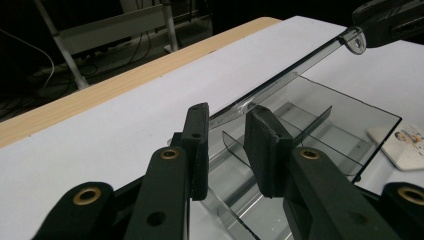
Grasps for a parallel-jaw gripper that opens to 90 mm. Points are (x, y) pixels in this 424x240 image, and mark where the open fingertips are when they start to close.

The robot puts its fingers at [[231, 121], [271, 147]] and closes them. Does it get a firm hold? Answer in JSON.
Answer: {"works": false, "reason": "misses"}

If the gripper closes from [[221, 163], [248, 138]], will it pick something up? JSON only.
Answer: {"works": true}

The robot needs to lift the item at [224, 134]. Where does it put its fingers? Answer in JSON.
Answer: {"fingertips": [[222, 155], [240, 140]]}

